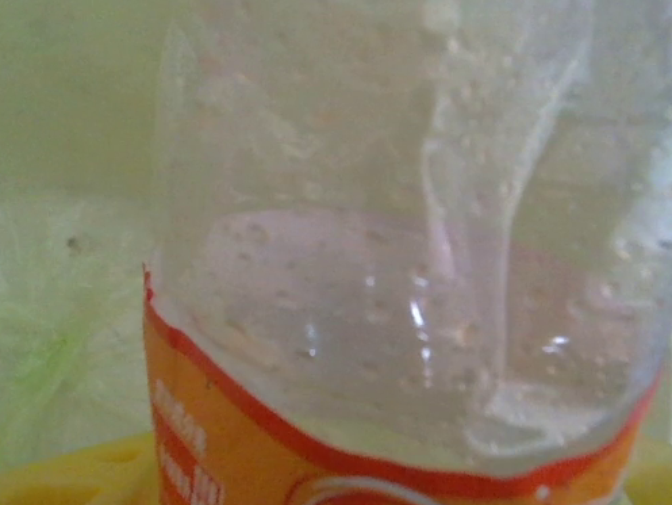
The 3D distance between the spot at pixel x=207, y=6 and the spot at pixel x=304, y=125 comes to 41mm.
By my estimate, the spot at pixel x=300, y=27 is 141mm from the camera.
The direct distance between the spot at pixel x=300, y=27 and the spot at pixel x=279, y=11 works out to 7mm.
The spot at pixel x=207, y=6 appears at a camera distance of 141mm.
The depth of the spot at pixel x=304, y=125 is 146mm.
The spot at pixel x=279, y=11 is at a depth of 140mm.
